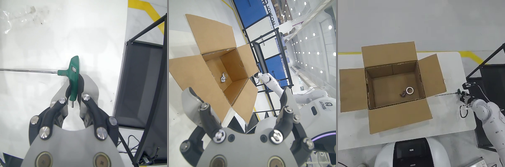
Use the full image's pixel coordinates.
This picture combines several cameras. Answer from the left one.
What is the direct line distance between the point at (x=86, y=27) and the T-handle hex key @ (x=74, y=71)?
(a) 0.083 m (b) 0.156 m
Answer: a
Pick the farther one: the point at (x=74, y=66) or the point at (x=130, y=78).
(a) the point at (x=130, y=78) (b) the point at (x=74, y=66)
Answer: a
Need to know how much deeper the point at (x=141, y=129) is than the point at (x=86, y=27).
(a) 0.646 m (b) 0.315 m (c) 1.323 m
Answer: a
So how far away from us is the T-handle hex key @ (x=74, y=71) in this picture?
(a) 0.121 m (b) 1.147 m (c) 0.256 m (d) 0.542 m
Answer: a
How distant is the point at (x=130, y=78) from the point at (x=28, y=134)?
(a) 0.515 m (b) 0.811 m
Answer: b
